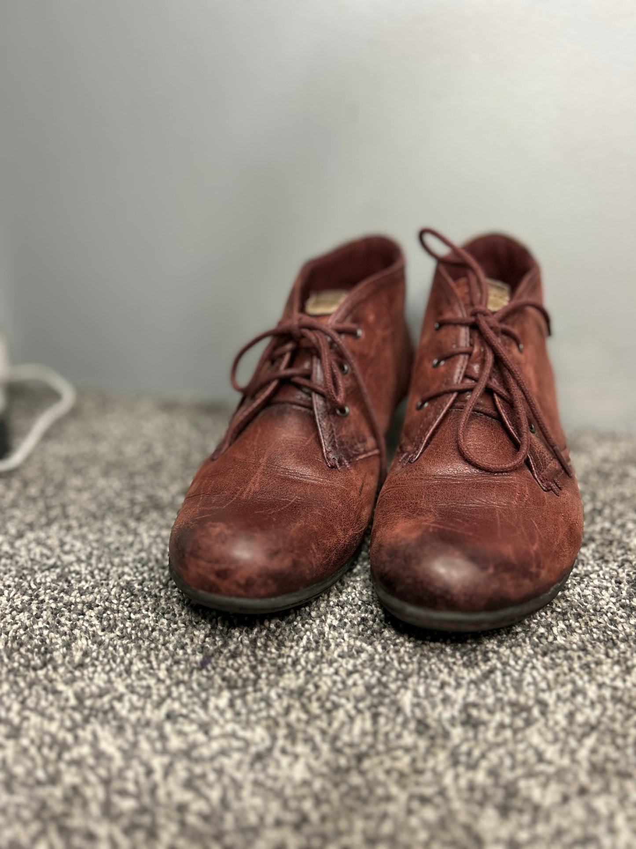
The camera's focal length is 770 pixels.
Judging by the image, how wide do you think the pair of leather ankle boot at (441, 470) is, in centimeters? Answer in JSON.
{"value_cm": 19.5}
How far from the pair of leather ankle boot at (441, 470) is the burgundy leather boot at (479, 453), in centimeters? Answer in JSON.
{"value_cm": 2.1}
need width of the burgundy leather boot at (479, 453)
Give it in centimeters. Answer in JSON.
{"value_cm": 8.4}
